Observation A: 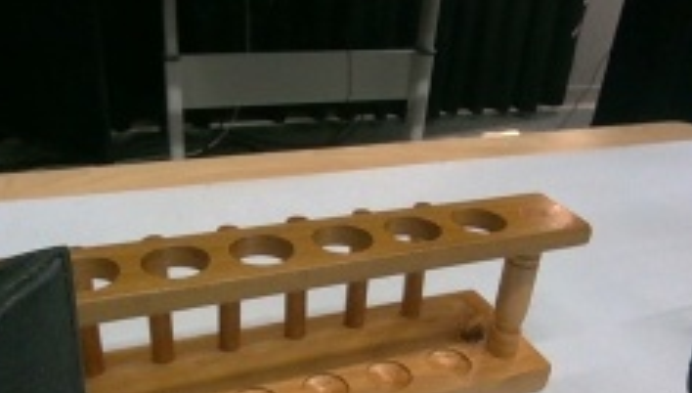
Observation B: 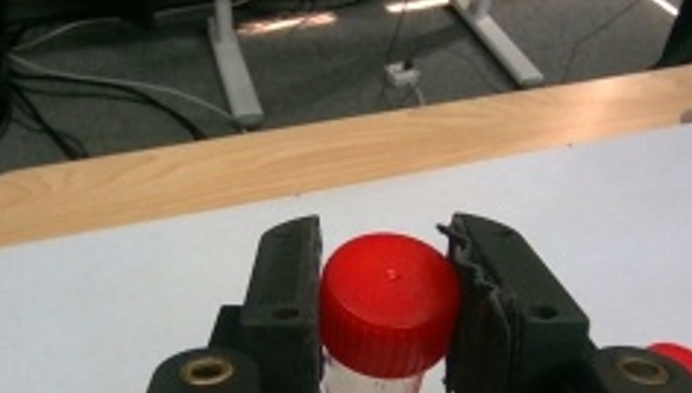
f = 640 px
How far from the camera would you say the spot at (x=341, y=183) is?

0.45 m

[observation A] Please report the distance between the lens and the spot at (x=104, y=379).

0.26 m

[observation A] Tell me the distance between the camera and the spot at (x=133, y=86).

2.18 m

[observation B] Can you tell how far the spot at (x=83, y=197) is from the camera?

0.42 m

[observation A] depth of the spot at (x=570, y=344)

0.33 m

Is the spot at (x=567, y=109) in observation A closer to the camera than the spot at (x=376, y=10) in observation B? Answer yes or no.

No

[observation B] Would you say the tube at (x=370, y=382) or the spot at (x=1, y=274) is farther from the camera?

The spot at (x=1, y=274)

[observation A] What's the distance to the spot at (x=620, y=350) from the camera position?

0.33 m

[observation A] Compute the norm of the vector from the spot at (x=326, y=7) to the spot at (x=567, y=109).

1.30 m

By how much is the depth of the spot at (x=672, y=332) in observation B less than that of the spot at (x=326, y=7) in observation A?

1.79 m

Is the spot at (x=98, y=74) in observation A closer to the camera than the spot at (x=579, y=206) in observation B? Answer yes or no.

No

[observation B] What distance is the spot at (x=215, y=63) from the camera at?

1.72 m

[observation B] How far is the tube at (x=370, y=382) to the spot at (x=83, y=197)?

0.38 m

